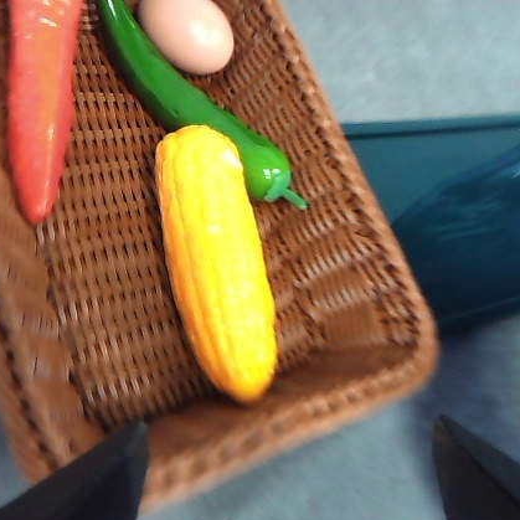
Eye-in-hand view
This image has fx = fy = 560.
If the image were flipped only top to bottom, which side of the carrot would the tan egg at pixel 186,30 be on, right or left?
right
Moving from the corn to the carrot, does the horizontal pixel coordinate increase?
no
